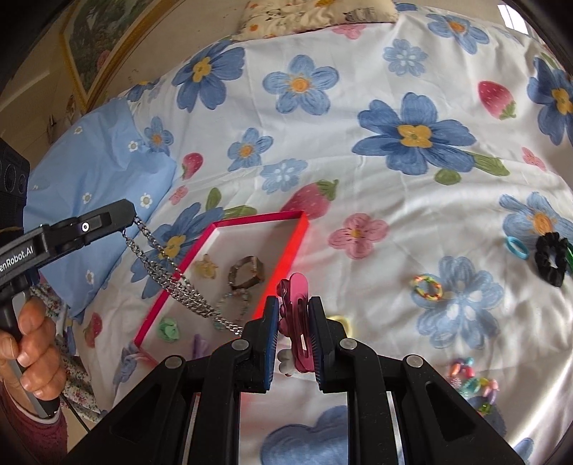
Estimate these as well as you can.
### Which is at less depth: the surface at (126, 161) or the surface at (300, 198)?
The surface at (300, 198).

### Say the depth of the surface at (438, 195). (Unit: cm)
26.8 cm.

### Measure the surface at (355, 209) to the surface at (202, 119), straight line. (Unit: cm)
54.0 cm.

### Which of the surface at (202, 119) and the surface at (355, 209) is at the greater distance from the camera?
The surface at (202, 119).

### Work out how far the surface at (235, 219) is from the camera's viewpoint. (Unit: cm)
40.8 cm.

